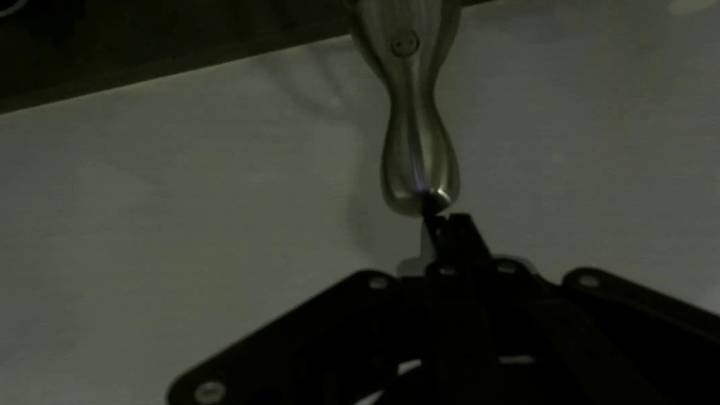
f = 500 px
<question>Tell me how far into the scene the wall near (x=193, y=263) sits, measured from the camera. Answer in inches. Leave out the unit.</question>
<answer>13.3</answer>
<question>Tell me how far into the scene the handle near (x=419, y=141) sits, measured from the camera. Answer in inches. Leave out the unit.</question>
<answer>6.8</answer>
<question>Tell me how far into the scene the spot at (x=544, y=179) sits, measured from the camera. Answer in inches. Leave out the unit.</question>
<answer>11.8</answer>
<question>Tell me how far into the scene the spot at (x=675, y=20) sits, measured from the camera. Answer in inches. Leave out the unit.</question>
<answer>11.7</answer>
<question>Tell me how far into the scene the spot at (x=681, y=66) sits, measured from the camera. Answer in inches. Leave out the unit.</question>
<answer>11.5</answer>
